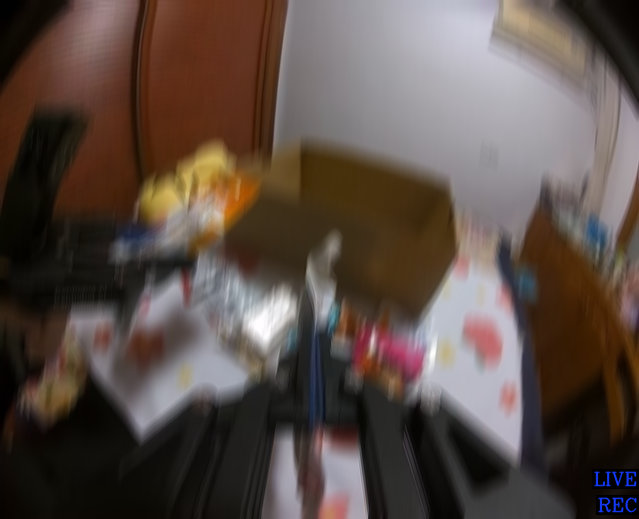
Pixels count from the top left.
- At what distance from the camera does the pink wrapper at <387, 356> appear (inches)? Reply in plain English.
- The pink wrapper at <387, 356> appears at a camera distance of 8.9 inches.
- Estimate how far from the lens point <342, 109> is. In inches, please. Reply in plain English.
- The depth at point <342, 109> is 70.4 inches.
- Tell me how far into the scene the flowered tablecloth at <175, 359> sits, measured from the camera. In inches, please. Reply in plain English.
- The flowered tablecloth at <175, 359> is at a depth of 8.7 inches.
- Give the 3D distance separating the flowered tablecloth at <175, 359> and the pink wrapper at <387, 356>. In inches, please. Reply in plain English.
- In the real scene, the flowered tablecloth at <175, 359> and the pink wrapper at <387, 356> are separated by 8.7 inches, point to point.
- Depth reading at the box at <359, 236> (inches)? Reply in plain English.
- In this image, the depth of the box at <359, 236> is roughly 9.8 inches.
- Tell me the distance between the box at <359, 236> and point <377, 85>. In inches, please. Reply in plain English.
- The box at <359, 236> and point <377, 85> are 77.6 inches apart.
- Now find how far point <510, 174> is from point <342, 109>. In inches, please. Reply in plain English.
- The vector from point <342, 109> to point <510, 174> has a length of 59.8 inches.
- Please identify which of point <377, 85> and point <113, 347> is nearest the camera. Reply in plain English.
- In the depth comparison of point <377, 85> and point <113, 347>, the closer one is point <113, 347>.
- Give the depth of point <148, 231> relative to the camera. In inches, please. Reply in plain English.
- Point <148, 231> is at a depth of 6.8 inches.
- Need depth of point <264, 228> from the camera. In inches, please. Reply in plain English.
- The depth of point <264, 228> is 12.1 inches.
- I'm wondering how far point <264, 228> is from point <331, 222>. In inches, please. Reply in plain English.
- distance from point <331, 222> to point <264, 228> is roughly 3.8 inches
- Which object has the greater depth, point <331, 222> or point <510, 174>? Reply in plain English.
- Between point <331, 222> and point <510, 174>, the one lying at greater depth is point <510, 174>.
